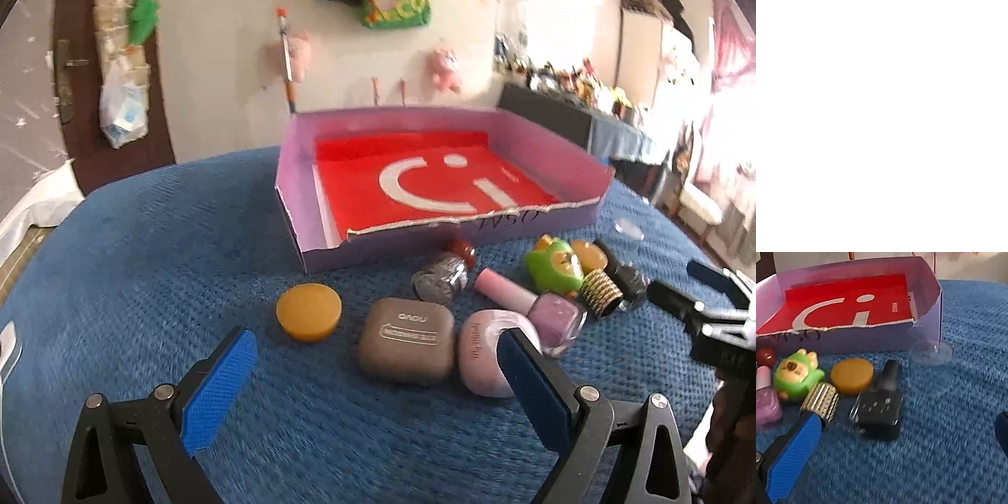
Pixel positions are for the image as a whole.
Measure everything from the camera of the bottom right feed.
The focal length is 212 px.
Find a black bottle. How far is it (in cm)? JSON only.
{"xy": [881, 413], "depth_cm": 13.9}
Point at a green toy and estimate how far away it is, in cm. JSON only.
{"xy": [796, 376], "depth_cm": 15.9}
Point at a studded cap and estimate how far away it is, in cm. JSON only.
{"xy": [821, 404], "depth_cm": 14.3}
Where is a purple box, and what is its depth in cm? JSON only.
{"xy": [872, 338], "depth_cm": 21.7}
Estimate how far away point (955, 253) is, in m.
1.355
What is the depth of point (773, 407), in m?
0.143
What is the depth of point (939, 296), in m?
0.198
